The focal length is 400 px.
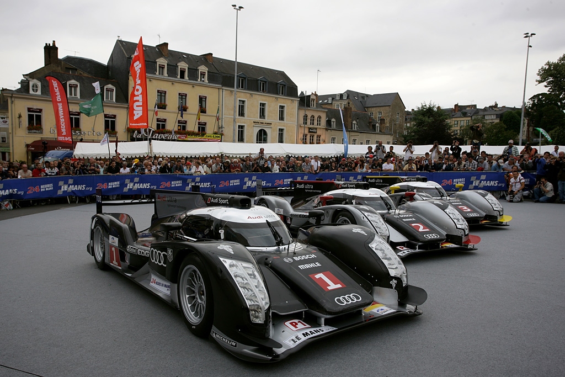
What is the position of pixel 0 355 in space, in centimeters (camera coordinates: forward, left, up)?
(339, 239, -141)

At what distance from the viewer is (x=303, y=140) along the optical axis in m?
52.8

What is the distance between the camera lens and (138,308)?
14.9 feet

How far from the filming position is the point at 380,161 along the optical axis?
1831 cm

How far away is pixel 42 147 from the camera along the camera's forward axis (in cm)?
3359

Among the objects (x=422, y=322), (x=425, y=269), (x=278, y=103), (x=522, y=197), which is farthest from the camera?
(x=278, y=103)

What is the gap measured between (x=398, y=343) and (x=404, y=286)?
30.2 inches

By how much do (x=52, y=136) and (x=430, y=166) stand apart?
31958mm

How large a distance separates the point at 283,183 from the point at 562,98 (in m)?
48.0

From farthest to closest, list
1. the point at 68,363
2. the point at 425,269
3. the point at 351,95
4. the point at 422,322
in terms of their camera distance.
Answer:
1. the point at 351,95
2. the point at 425,269
3. the point at 422,322
4. the point at 68,363

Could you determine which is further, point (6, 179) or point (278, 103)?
point (278, 103)

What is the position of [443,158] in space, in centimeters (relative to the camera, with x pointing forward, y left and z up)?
(1880, -755, 142)

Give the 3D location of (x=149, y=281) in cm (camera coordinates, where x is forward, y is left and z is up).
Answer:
(479, 159, -112)

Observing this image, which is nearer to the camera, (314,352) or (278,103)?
(314,352)

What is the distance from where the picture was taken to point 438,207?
26.1ft

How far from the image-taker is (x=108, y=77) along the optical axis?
4297 centimetres

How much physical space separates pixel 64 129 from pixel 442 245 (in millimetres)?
20927

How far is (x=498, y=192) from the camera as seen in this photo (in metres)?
17.4

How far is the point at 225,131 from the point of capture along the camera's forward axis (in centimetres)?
4391

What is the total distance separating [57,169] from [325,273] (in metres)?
13.7

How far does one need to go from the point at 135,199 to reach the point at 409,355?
13943 millimetres

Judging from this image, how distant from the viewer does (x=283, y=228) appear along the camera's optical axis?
500 cm

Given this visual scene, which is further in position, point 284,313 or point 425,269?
point 425,269
